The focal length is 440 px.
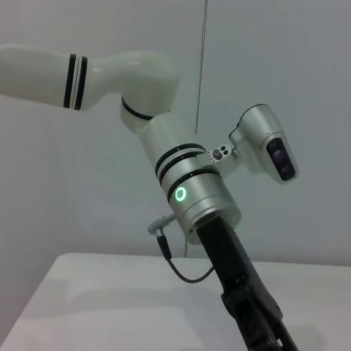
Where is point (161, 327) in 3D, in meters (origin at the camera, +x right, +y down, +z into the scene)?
(-0.018, 0.191, 0.560)

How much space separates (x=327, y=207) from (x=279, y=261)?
13.8 cm

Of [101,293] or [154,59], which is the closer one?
[154,59]

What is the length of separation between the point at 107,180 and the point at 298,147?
352mm

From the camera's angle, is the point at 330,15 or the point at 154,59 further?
the point at 330,15

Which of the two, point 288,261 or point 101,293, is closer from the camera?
point 101,293

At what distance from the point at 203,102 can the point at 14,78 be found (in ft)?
1.283

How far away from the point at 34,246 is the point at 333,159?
572 mm

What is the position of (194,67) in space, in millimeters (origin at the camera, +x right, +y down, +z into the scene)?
(32, -185, 761)

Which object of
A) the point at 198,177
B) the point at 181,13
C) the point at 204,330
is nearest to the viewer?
the point at 198,177

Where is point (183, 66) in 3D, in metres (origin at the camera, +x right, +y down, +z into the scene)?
(0.015, -0.187, 0.760)

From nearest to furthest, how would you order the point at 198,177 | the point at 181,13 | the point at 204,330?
1. the point at 198,177
2. the point at 204,330
3. the point at 181,13

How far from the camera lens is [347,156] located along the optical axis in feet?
2.641

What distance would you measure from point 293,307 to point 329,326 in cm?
6.4

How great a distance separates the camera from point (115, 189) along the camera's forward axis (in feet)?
2.645

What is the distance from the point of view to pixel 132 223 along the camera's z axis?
821mm

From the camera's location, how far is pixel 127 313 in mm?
590

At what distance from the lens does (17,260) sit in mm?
835

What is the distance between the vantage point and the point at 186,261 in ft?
2.602

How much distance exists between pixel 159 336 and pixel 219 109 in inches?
15.95

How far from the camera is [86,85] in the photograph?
471 millimetres

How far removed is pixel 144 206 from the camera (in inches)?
32.04

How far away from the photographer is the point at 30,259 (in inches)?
32.85
